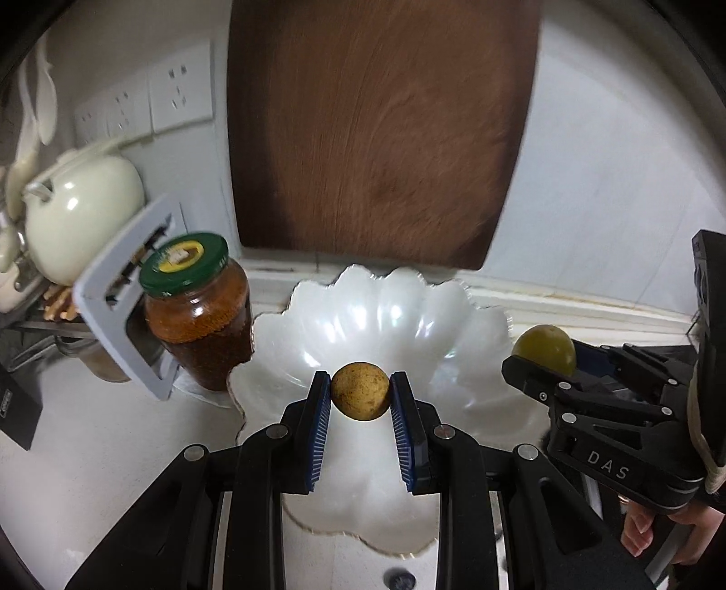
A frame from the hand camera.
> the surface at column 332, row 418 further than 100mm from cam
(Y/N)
Y
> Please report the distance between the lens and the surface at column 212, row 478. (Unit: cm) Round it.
6cm
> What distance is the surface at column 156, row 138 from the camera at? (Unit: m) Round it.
0.21m
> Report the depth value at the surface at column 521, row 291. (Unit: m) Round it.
0.35m
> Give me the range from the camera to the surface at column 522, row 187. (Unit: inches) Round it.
10in
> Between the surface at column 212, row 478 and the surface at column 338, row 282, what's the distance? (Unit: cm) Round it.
25cm
